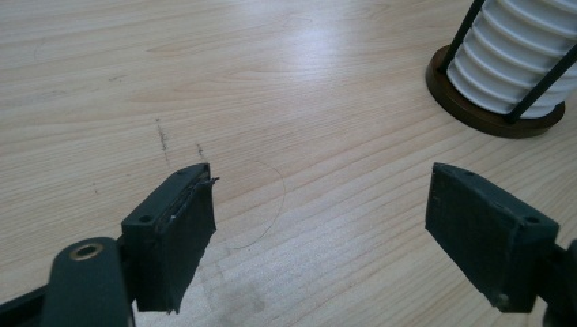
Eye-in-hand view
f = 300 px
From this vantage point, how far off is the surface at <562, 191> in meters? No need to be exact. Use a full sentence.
The surface at <562, 191> has a depth from the camera of 0.20m.

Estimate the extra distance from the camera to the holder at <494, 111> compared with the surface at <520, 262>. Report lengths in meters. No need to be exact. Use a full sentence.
The front-to-back separation from the surface at <520, 262> back to the holder at <494, 111> is 0.15m.

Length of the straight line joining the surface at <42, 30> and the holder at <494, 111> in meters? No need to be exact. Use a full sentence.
The surface at <42, 30> and the holder at <494, 111> sit about 0.37m from each other.

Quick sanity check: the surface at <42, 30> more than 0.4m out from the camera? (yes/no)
no

